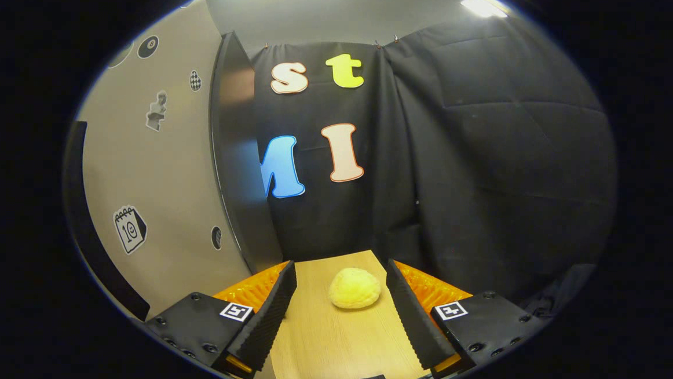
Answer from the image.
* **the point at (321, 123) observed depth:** 828 mm
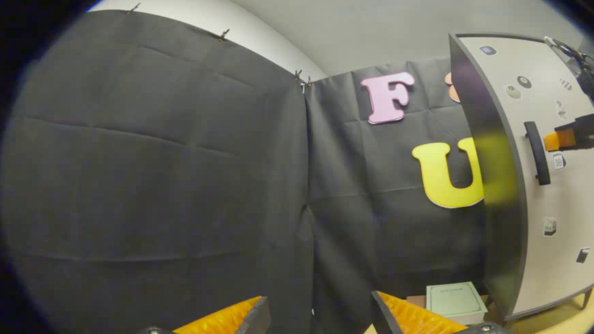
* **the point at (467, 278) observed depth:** 584 mm
